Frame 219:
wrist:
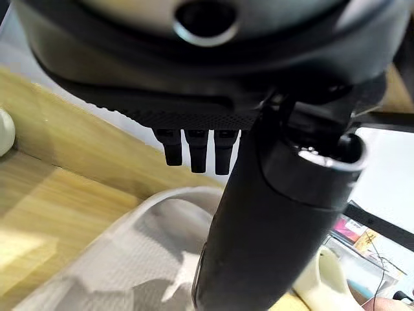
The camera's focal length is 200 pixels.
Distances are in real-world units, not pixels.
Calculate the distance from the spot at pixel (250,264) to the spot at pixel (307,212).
That's roughly 3.2 centimetres.
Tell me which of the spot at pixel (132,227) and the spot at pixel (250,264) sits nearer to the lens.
the spot at pixel (250,264)
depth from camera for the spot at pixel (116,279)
The depth is 12.0 centimetres.
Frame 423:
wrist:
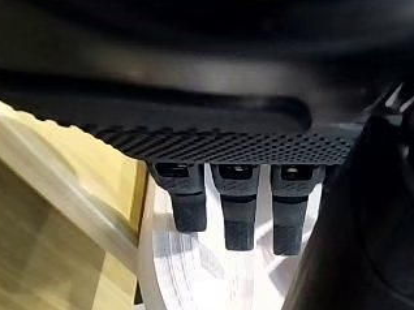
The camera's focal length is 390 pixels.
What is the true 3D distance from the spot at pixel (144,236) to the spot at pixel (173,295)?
About 2.8 centimetres, straight-line.
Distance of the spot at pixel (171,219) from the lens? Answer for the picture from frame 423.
Looks like 17.1 centimetres.
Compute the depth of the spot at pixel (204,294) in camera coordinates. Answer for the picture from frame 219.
Looks like 9.0 centimetres.
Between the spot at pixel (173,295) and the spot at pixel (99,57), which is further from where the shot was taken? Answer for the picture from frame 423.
My answer is the spot at pixel (173,295).
